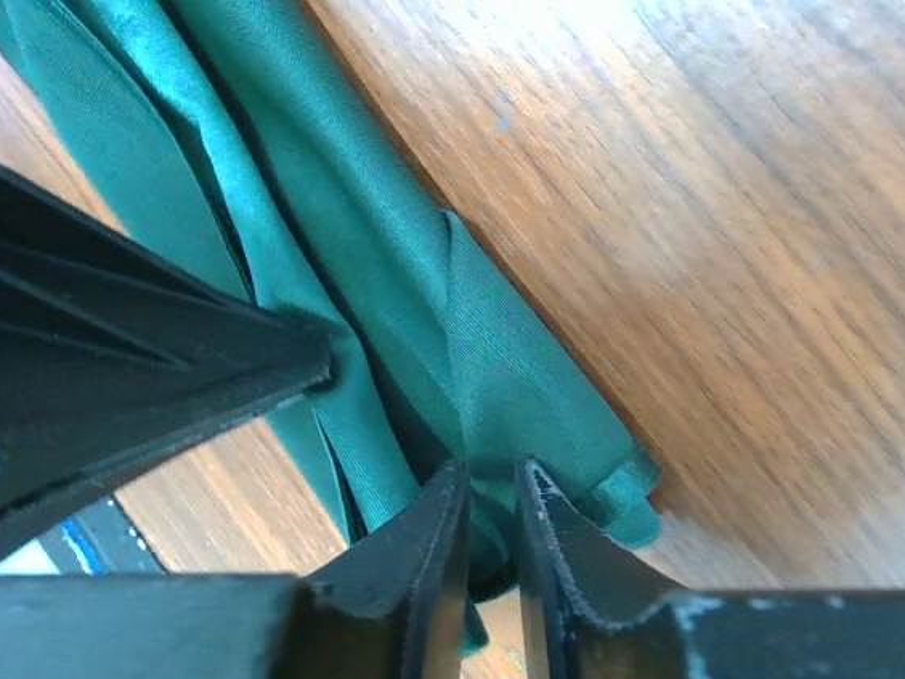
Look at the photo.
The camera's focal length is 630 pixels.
<question>The cloth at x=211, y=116 within 6.1 centimeters of the fingers' ends? Answer yes or no.</question>
<answer>no</answer>
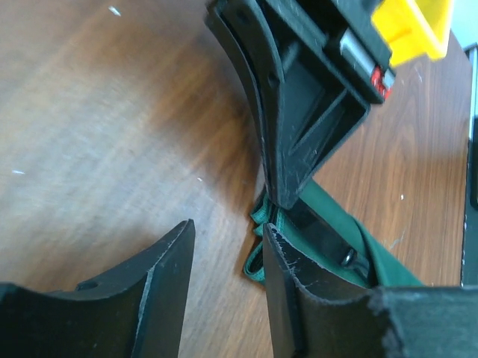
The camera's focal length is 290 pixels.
<question>The yellow bin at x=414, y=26 within 70 centimeters of the fingers' ends? Answer yes or no.</question>
<answer>yes</answer>
